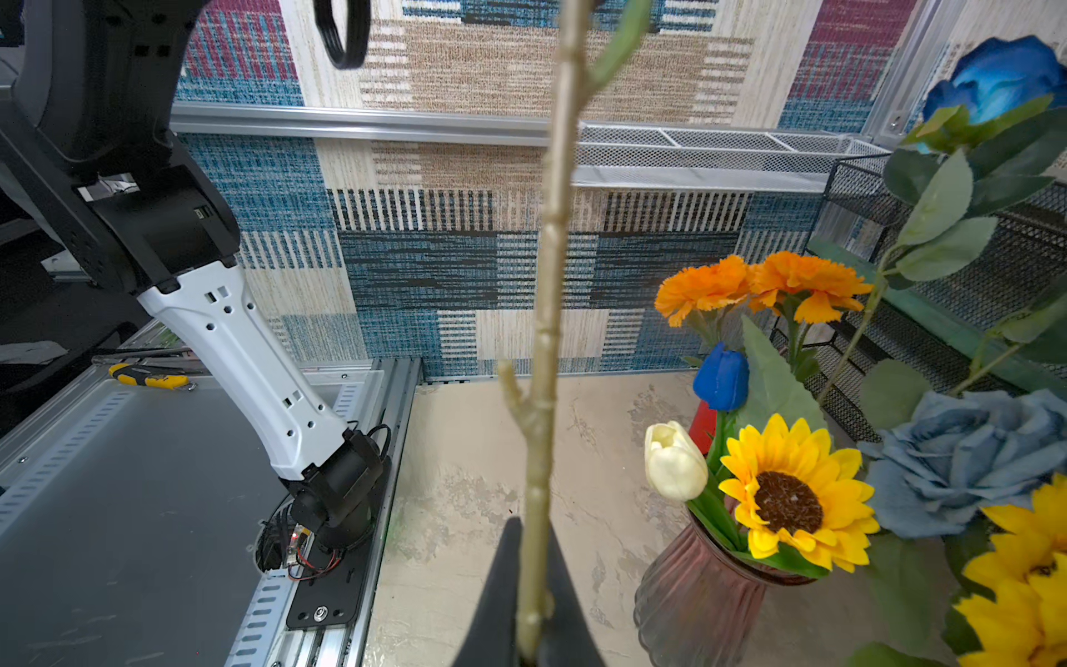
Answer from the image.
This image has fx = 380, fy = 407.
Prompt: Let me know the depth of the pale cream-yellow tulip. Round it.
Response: 21 centimetres

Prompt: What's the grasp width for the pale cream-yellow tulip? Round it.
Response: 3 centimetres

